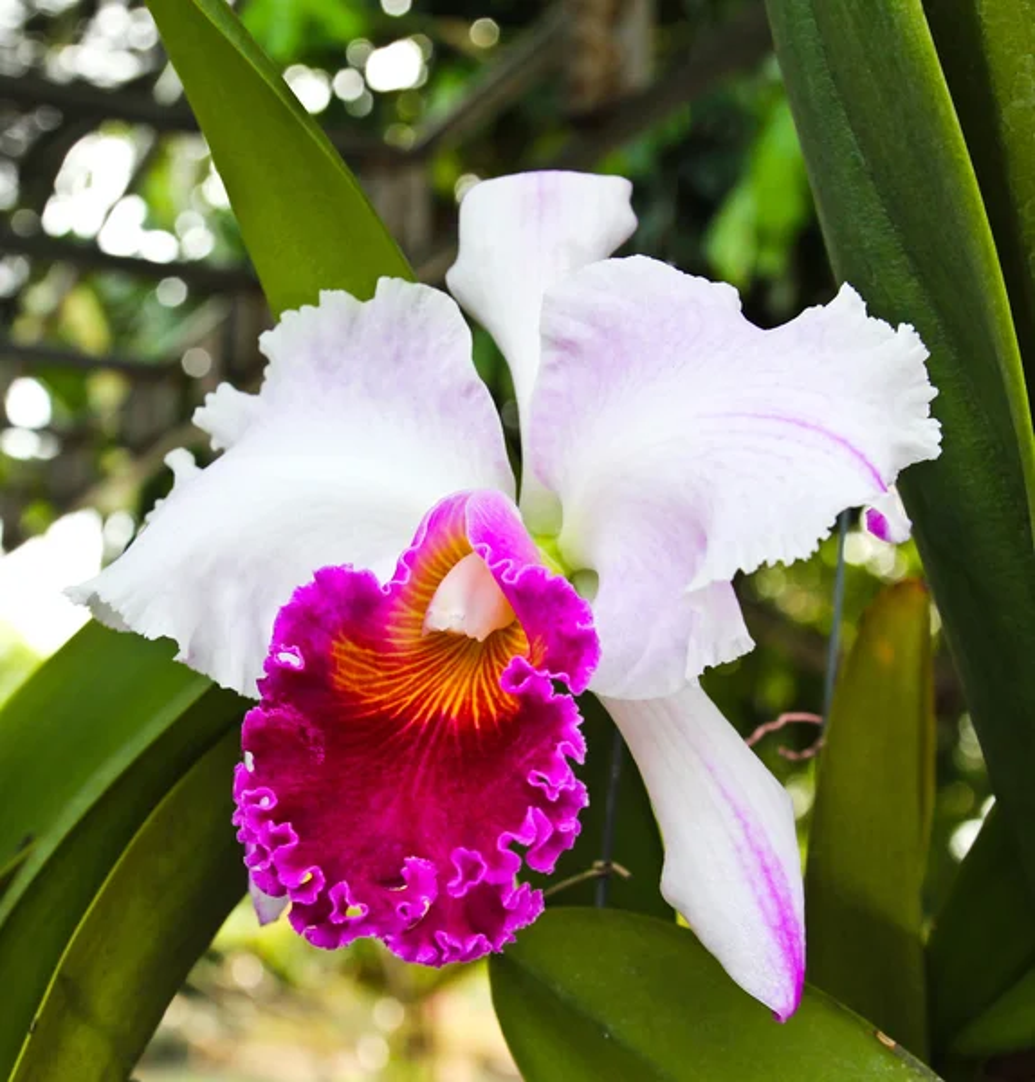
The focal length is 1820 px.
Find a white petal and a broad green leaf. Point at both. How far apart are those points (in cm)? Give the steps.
White petal: at (311, 475), depth ≈ 32.5 cm
Broad green leaf: at (875, 823), depth ≈ 34.2 cm
Difference across the image ≈ 12.2 cm
Depth difference = 34.2 - 32.5 = 1.7 cm
Straight-line distance = sqrt(difference across the image^2 + depth difference^2) = sqrt(12.2^2 + 1.7^2) = 12.3 cm
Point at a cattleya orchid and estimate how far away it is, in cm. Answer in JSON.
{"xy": [502, 585], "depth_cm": 30.2}
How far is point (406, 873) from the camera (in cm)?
28.9
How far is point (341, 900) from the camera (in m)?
0.289
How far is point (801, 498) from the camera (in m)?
0.284
